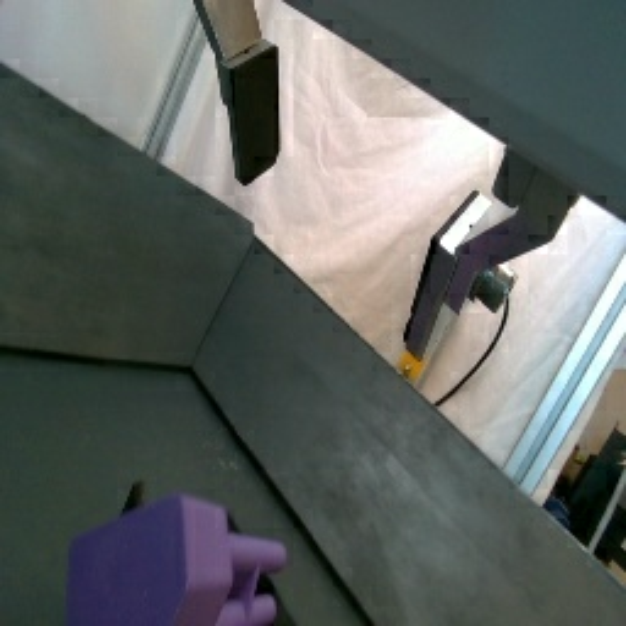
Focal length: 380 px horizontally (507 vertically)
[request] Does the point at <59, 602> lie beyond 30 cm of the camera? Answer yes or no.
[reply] no
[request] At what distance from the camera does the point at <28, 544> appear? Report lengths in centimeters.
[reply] 23.8
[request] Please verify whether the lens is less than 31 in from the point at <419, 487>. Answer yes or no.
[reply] yes
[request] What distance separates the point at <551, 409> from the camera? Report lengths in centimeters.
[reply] 49.4
